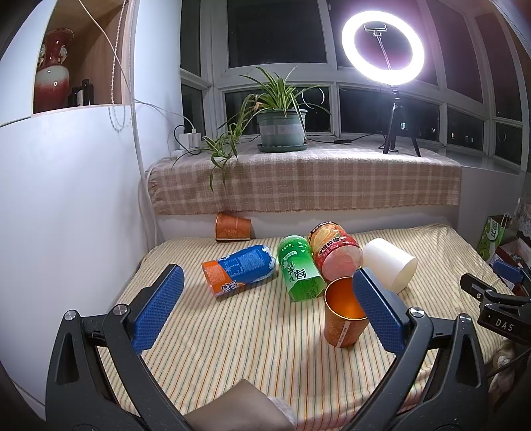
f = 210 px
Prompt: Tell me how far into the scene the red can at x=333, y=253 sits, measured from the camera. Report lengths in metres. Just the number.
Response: 0.314

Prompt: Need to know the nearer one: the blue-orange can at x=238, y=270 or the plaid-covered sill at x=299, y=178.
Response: blue-orange can

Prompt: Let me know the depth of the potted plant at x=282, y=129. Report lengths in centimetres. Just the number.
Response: 51.1

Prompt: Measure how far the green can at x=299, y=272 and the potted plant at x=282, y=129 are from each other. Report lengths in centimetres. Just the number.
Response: 37.3

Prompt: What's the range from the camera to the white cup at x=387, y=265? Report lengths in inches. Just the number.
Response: 11.1

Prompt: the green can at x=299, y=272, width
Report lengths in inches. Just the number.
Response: 2.3

